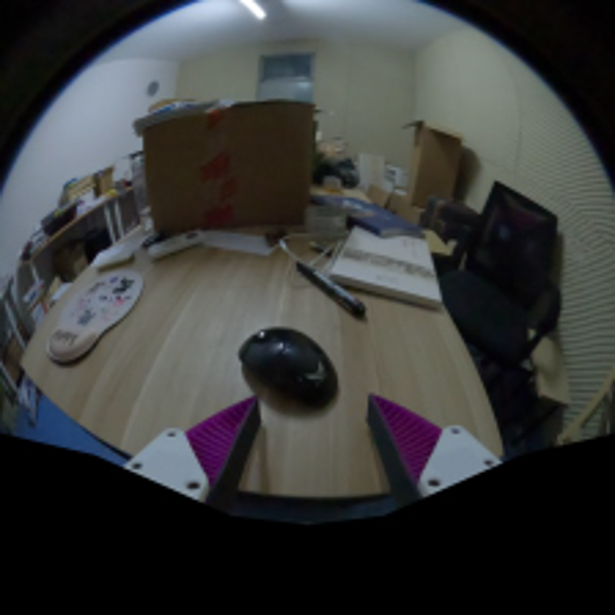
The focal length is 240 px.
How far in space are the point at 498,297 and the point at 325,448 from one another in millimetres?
1121

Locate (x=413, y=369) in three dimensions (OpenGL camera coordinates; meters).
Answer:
(0.115, -0.068, -0.239)

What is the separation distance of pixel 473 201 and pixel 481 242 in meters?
0.91

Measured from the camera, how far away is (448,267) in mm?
1117

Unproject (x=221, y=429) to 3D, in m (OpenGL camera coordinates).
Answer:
(-0.047, -0.067, -0.112)

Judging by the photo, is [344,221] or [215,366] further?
[344,221]

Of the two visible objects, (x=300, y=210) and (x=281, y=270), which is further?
(x=300, y=210)

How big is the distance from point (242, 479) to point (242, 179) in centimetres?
54.4

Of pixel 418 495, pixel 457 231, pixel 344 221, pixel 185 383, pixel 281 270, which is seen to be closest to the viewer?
pixel 418 495

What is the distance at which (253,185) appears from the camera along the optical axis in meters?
0.49

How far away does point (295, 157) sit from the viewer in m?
0.46

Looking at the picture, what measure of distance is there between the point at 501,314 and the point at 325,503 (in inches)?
40.11

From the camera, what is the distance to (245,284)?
356 millimetres

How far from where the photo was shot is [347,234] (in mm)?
508

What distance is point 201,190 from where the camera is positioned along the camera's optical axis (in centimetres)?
47.7

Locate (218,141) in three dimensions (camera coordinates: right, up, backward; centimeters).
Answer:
(-19.8, 36.5, -40.7)

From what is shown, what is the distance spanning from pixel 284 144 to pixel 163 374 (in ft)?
1.61

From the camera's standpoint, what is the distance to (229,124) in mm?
386

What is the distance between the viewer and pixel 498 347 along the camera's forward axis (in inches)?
25.15

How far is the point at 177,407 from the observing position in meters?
0.19

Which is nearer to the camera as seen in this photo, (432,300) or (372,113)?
(432,300)

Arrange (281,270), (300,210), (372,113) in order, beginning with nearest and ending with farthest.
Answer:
(281,270), (300,210), (372,113)

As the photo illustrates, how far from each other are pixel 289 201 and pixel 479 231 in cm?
103.0
